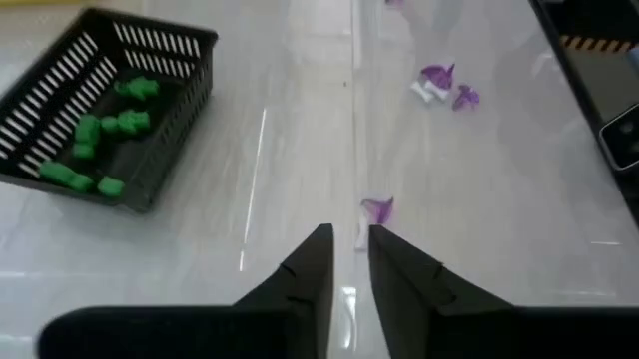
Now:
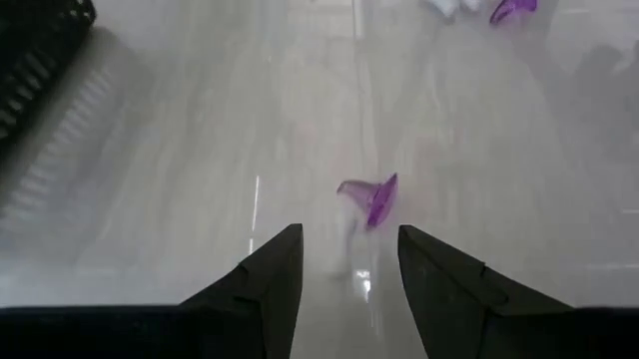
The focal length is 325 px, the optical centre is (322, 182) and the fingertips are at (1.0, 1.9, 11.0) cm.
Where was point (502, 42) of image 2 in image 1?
[459, 122]
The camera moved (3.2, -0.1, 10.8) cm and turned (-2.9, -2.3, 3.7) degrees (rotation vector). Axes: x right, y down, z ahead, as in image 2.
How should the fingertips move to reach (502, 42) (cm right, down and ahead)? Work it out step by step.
Match in image 1: (459, 122)
Lens distortion: small
Corrected for the turn = (459, 122) rotated by (2.9, 2.3, -3.7) degrees = (471, 94)
Shift in y = 94 − 42 = 52 px
Pixels from centre = 94 − 182 = -88 px
Depth = (focal length × move down − pixels from centre × move ahead) ÷ shift = (325 × (-0.1) − (-88) × 10.8) ÷ 52 = (-32.5 − (-950.4)) ÷ 52 = 917.9 ÷ 52 = 17.7 cm
Right of the camera ≈ 10.0 cm
Down from the camera ≈ -7.7 cm
From the fingertips = (right, down, depth) − fingertips = (10.0, -7.7, 17.7) − (1.0, 1.9, 11.0) = (9.0, -9.6, 6.7) cm
Between the fingers? no
